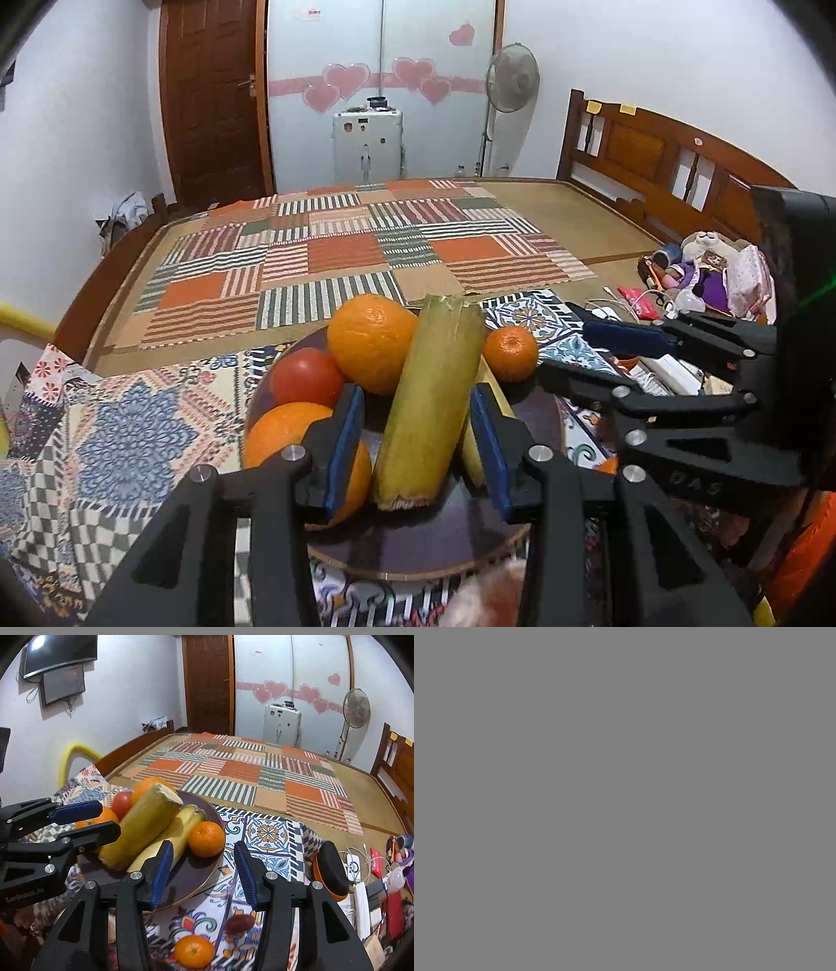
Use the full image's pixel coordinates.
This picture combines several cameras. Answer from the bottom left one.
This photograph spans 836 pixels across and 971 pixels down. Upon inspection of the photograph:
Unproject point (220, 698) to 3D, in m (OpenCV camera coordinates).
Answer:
(0.293, -1.729, 2.104)

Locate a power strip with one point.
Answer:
[360,908]

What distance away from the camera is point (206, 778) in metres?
0.69

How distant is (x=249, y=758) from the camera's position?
0.83 metres

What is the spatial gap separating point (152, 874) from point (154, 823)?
72mm

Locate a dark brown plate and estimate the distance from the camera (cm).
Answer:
(196, 875), 14.9 cm

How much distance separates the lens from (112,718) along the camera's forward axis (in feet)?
4.15

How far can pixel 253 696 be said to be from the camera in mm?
1500

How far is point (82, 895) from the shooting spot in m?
0.05

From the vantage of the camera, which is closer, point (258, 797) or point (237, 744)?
point (258, 797)

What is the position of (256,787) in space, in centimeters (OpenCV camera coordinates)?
(21.9, -8.2, 62.4)

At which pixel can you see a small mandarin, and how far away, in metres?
[206,839], 0.150 metres

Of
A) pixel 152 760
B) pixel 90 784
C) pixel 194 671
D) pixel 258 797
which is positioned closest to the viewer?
pixel 90 784

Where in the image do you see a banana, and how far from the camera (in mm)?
(178, 830), 164 mm

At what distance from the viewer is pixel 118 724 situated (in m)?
1.37

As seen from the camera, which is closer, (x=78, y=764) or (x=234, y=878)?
(x=234, y=878)

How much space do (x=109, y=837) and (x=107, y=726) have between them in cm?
164.1

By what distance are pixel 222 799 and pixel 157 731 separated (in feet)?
2.94

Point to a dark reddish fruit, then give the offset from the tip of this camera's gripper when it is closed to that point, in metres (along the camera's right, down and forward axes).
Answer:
(239, 923), offset (0.032, 0.069, -0.015)

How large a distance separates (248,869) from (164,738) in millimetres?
1292

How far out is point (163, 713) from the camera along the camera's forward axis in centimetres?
205.5

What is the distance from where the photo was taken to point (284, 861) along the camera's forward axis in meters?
0.17
